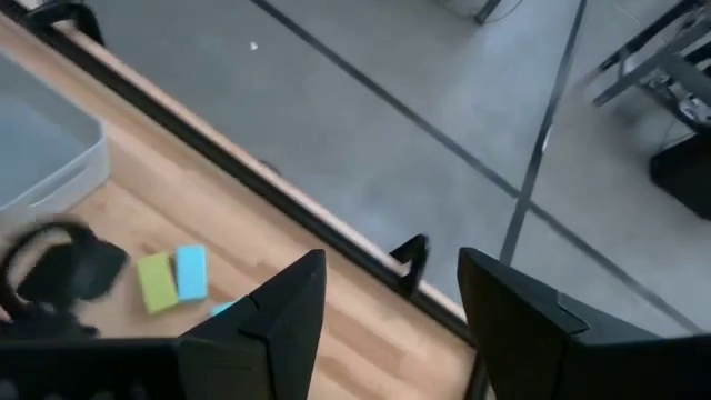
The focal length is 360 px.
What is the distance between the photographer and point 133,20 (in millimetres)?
1569

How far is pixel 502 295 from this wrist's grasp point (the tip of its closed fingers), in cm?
3.6

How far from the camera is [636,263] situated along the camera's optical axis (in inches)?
85.38

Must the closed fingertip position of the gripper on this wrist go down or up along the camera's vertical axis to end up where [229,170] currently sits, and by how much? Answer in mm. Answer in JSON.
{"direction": "up", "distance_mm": 60}

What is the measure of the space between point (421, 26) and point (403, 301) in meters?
2.336

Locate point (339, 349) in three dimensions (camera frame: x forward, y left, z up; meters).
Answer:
(0.449, 0.029, -0.185)

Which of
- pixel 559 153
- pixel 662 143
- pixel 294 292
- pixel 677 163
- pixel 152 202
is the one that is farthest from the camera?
pixel 662 143

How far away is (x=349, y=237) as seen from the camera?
0.508 metres

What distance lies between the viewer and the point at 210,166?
48.7 cm

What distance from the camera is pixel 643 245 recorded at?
2.280 metres

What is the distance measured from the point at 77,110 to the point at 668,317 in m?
2.786

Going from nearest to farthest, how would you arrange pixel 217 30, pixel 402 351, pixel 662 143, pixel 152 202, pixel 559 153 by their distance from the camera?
pixel 152 202 → pixel 402 351 → pixel 217 30 → pixel 559 153 → pixel 662 143

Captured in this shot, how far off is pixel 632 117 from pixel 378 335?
3.433 m

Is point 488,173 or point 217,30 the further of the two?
point 488,173

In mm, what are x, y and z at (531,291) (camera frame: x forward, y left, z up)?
(76, -36, -19)

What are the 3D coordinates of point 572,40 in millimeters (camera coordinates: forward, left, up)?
(3200, -1882, 1440)

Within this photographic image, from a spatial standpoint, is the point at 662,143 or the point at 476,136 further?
the point at 662,143

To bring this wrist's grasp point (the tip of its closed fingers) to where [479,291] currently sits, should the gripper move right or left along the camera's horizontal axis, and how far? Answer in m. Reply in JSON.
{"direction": "right", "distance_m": 0.019}

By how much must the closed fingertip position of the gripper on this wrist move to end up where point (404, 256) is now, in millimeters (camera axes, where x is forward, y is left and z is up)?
(449, -55, -66)

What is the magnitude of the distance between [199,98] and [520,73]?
2195 millimetres

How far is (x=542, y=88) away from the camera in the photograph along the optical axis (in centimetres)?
264.2

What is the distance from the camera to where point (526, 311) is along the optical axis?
0.070 meters

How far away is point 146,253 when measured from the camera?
1.349 ft

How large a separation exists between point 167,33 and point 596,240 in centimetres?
252.0

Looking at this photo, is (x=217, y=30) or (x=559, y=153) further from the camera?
(x=559, y=153)

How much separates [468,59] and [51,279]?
8.533 feet

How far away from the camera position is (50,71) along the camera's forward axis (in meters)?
0.459
